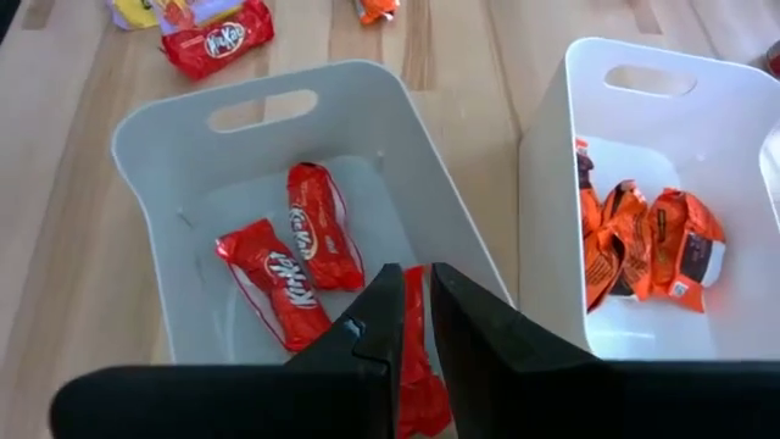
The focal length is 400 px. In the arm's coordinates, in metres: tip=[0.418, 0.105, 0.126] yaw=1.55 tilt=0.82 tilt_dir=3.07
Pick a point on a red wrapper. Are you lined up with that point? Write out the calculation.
Red wrapper: at (414, 306)
Where the gripper would land if lowered straight down: (394, 351)
Offset right in the image ≈ 0.011 m
Offset up in the image ≈ 0.021 m
Image right, in the arm's axes = (cos(yaw), sin(yaw)) = (cos(1.55), sin(1.55)) = (0.021, 1.000)
Image up, in the arm's axes = (-sin(yaw), cos(yaw)) = (-1.000, 0.021)
Move = offset right · image right + offset up · image up = 0.011 · (0.021, 1.000) + 0.021 · (-1.000, 0.021) = (-0.021, 0.011) m
Goal = tip + move = (0.418, 0.105) + (-0.021, 0.011) = (0.397, 0.116) m
Distance to move = √((-0.021)² + 0.011²) = 0.024 m
Lined up (within 0.02 m)? 0.024 ≥ 0.02, so no
